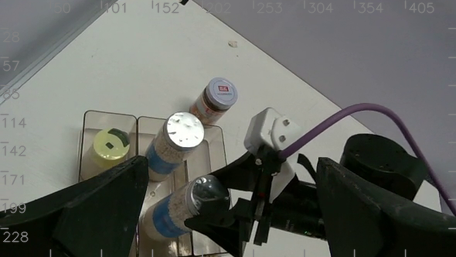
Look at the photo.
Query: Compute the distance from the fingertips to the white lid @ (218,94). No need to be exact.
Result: 420 mm.
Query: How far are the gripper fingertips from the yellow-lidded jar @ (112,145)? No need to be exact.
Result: 303 mm.
